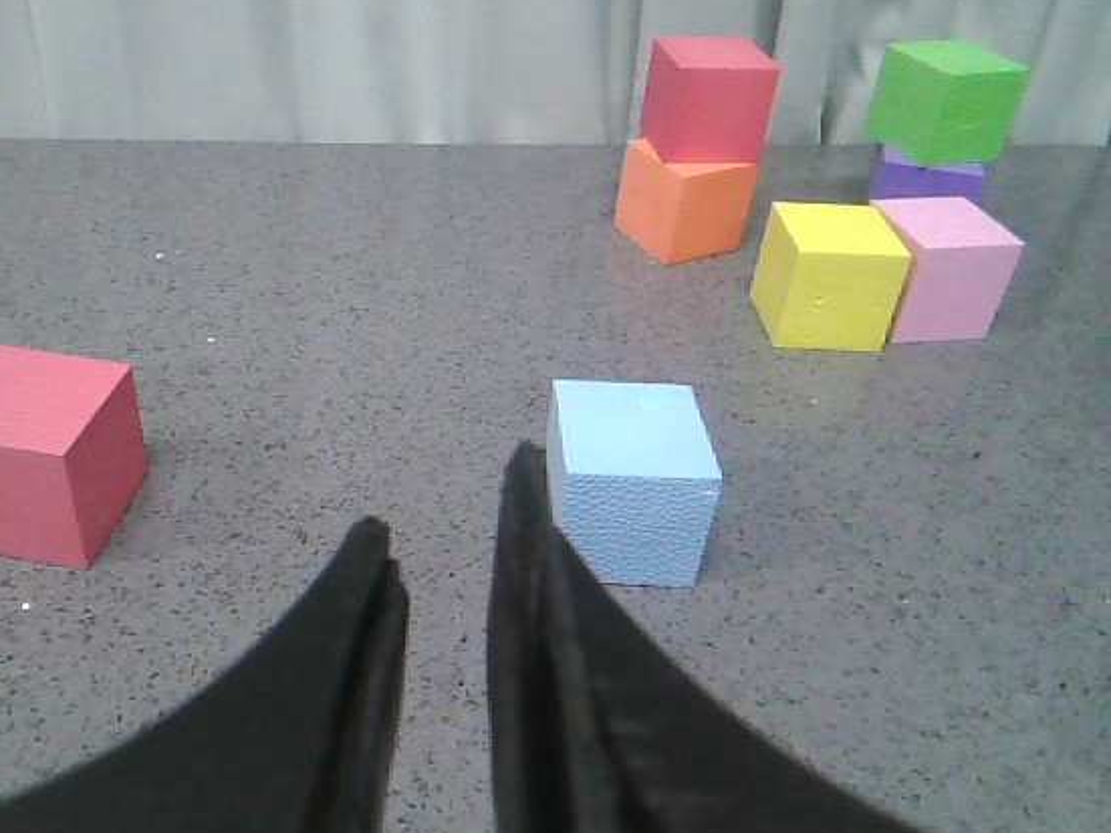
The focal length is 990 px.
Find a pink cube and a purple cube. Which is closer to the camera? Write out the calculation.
Pink cube: at (33, 440), depth ≈ 37.0 cm
Purple cube: at (898, 176), depth ≈ 63.5 cm
Compare the depths: 37.0 < 63.5
Answer: pink cube
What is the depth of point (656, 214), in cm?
62.9
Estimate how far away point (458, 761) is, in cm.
33.8
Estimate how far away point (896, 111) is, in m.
0.642
